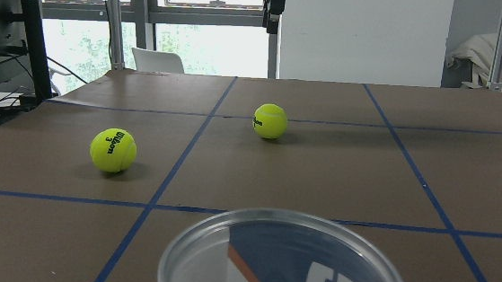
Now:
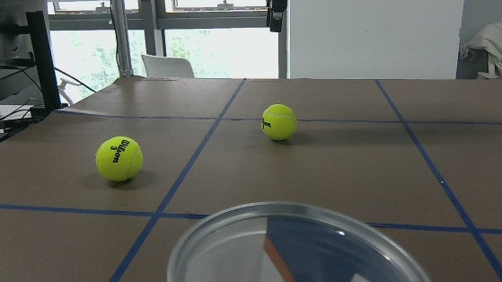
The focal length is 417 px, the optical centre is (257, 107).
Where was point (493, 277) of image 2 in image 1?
[469, 276]
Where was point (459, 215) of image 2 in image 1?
[439, 218]
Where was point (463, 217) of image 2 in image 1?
[443, 219]
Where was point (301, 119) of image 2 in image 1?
[291, 120]
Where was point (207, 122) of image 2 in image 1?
[199, 118]
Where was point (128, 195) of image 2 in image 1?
[122, 186]
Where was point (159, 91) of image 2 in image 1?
[151, 85]
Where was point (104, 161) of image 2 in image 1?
[99, 151]
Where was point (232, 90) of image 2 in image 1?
[223, 87]
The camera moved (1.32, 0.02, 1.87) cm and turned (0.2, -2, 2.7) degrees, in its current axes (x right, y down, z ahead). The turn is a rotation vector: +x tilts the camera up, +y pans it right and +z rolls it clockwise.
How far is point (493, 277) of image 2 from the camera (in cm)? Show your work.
Same point in image 1: (469, 276)
Lens distortion: small
With the camera's turn undone = (469, 276) rotated by (-0.2, 2, -2.7) degrees = (496, 270)
Disparity in y = 270 - 277 = -7 px, too small to triangulate
Estimated depth ≈ 42.5 cm
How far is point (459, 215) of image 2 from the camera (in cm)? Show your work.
Same point in image 1: (439, 218)
Lens distortion: small
With the camera's turn undone = (439, 218) rotated by (-0.2, 2, -2.7) degrees = (462, 212)
Disparity in x = 462 - 459 = 3 px, too small to triangulate
Estimated depth ≈ 53.8 cm
